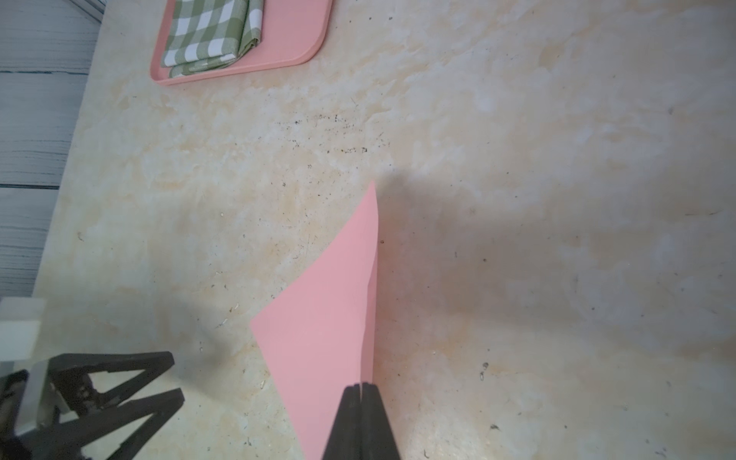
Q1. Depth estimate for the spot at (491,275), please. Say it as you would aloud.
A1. nineteen centimetres

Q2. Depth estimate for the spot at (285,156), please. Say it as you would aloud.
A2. twenty-eight centimetres

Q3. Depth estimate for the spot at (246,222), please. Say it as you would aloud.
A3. twenty-nine centimetres

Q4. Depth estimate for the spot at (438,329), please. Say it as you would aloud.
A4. twenty centimetres

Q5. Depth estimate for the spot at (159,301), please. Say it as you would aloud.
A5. thirty-two centimetres

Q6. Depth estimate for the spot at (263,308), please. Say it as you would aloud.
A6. twenty-six centimetres

